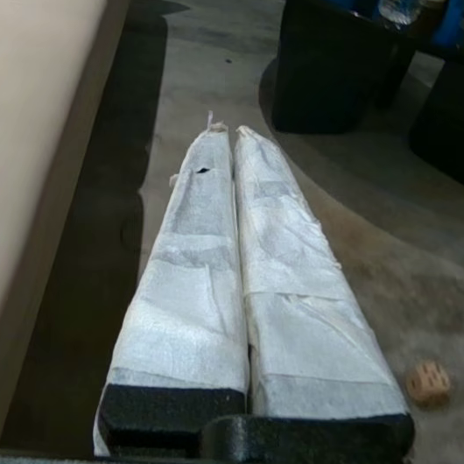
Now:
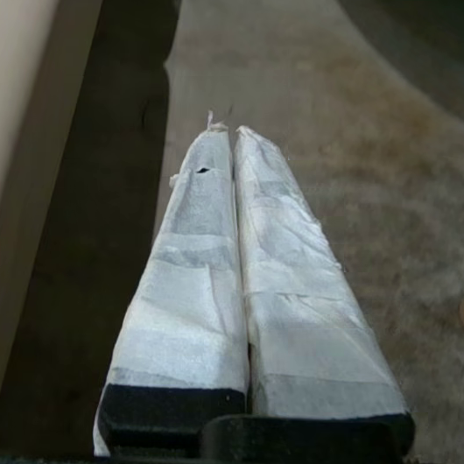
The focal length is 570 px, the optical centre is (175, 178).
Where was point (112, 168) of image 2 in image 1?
[95, 271]
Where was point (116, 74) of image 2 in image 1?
[97, 198]
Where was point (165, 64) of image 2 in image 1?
[140, 191]
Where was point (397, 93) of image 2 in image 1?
[335, 213]
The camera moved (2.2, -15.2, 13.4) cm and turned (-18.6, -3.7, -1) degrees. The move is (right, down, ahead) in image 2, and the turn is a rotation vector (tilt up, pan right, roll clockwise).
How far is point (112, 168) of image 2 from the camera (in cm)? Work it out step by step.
Same point in image 1: (95, 271)
Lens distortion: small
Without the rotation = (95, 271) rotated by (18.6, 3.7, 1) degrees = (133, 83)
Shift in y = 83 − 168 = -85 px
Pixels from centre = 83 − 178 = -95 px
Depth = (focal length × move down − pixels from centre × move ahead) ÷ shift = (570 × (-15.2) − (-95) × 13.4) ÷ (-85) = (-8664 − (-1273)) ÷ (-85) = -7391 ÷ (-85) = 87.0 cm
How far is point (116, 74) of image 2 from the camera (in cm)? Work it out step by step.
Same point in image 1: (97, 198)
Lens distortion: small
Without the rotation = (97, 198) rotated by (18.6, 3.7, 1) degrees = (133, 8)
Shift in y = 8 − 74 = -66 px
Pixels from centre = 8 − 178 = -170 px
Depth = (focal length × move down − pixels from centre × move ahead) ÷ shift = (570 × (-15.2) − (-170) × 13.4) ÷ (-66) = (-8664 − (-2278)) ÷ (-66) = -6386 ÷ (-66) = 96.8 cm
